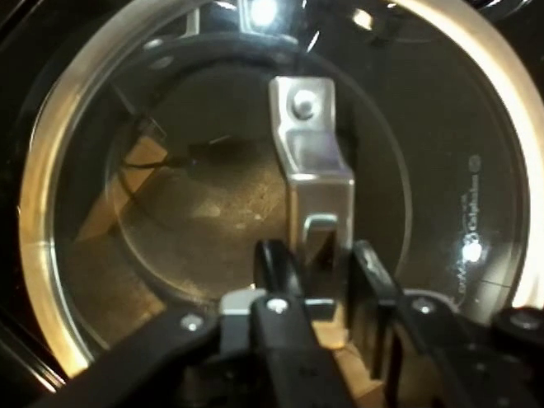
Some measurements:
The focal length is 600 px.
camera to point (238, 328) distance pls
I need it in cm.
12.8

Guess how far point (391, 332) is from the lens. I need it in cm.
13.6

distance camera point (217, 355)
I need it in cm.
11.8

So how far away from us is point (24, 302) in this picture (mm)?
418

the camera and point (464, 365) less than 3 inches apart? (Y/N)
N

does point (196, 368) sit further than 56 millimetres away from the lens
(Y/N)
Y

